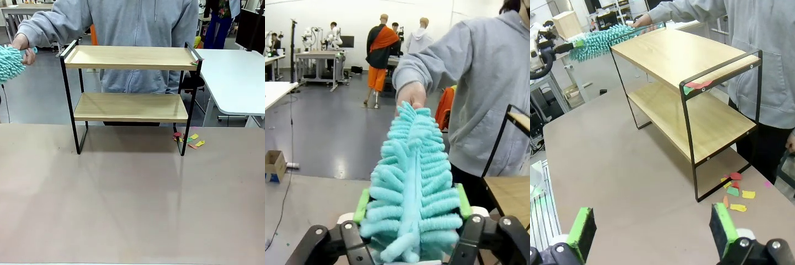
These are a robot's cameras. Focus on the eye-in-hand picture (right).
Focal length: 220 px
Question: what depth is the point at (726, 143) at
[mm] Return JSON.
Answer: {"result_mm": 506}

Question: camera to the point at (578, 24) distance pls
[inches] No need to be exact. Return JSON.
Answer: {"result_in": 81}

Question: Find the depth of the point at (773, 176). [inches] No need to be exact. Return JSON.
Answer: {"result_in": 37}

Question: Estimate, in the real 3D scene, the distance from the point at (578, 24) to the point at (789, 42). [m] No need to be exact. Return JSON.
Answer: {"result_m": 2.18}

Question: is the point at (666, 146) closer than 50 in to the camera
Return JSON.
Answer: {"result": true}

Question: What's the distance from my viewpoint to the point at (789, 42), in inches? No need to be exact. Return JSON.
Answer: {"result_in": 20}

